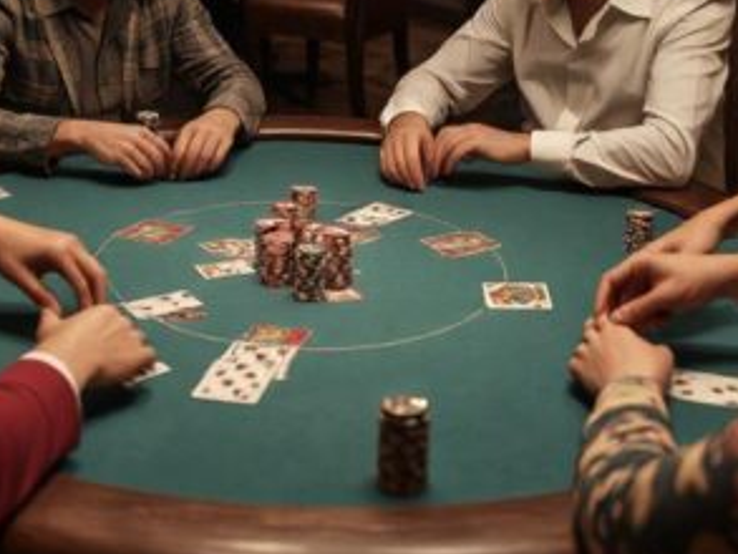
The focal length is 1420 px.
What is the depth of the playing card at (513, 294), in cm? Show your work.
Endpoints: (482, 296), (552, 296)
Physical size ≈ 8.4 cm
Size in the image = 552 - 482 = 70 px
Depth = focal length * physical size / size in the image = 1420 * 8.4 / 70 = 170.4 cm
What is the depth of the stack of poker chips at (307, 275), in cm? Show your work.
Endpoints: (306, 241), (307, 302)
Physical size ≈ 7.3 cm
Size in the image = sqrt((307 - 306)^2 + (302 - 241)^2) = 61 px
Depth = focal length * physical size / size in the image = 1420 * 7.3 / 61 = 169.9 cm
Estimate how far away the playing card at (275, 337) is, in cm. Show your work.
Endpoints: (246, 331), (309, 338)
Physical size ≈ 7.0 cm
Size in the image = sqrt((309 - 246)^2 + (338 - 331)^2) = 63 px
Depth = focal length * physical size / size in the image = 1420 * 7.0 / 63 = 157.8 cm
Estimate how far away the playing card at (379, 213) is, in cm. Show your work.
Endpoints: (341, 216), (412, 213)
Physical size ≈ 10.1 cm
Size in the image = sqrt((412 - 341)^2 + (216 - 213)^2) = 71 px
Depth = focal length * physical size / size in the image = 1420 * 10.1 / 71 = 202.0 cm
